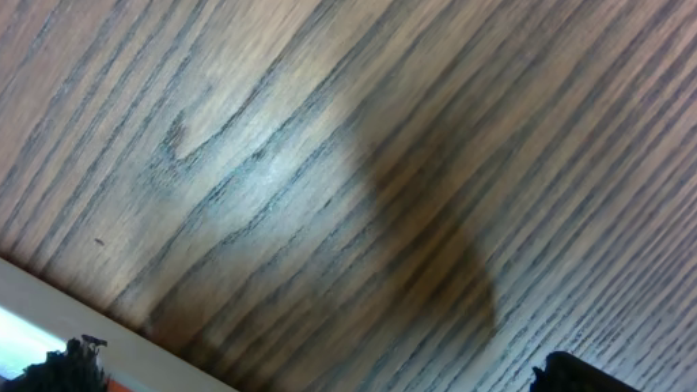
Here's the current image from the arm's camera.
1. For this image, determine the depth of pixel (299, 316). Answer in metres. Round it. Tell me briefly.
In camera coordinates, pixel (299, 316) has a depth of 0.12m.
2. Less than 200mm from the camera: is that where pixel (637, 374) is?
Yes.
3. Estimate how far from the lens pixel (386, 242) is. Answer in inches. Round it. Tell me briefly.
The camera is separated from pixel (386, 242) by 4in.
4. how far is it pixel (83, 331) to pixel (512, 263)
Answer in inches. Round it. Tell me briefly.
Measured point to point, pixel (83, 331) and pixel (512, 263) are 4in apart.
